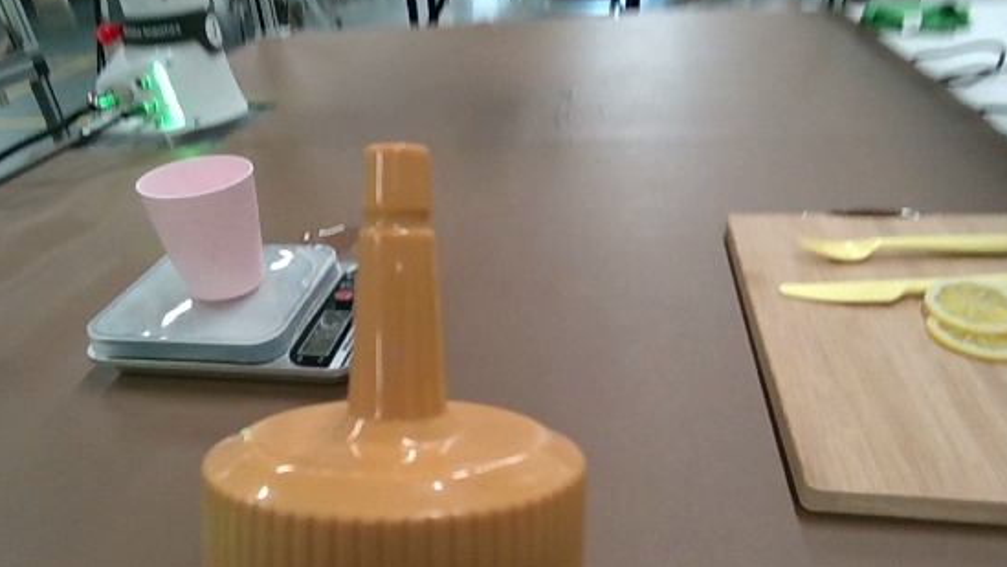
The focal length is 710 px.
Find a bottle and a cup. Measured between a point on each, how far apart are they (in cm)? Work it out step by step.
Bottle: pixel (393, 529), depth ≈ 8.1 cm
Cup: pixel (197, 199), depth ≈ 44.5 cm
Offset in the image plane ≈ 20.6 cm
Depth offset = 44.5 - 8.1 = 36.4 cm
Straight-line distance = sqrt(offset in the image plane^2 + depth offset^2) = sqrt(20.6^2 + 36.4^2) = 41.8 cm
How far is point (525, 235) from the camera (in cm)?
63.9
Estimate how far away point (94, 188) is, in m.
0.83
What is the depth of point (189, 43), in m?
0.93
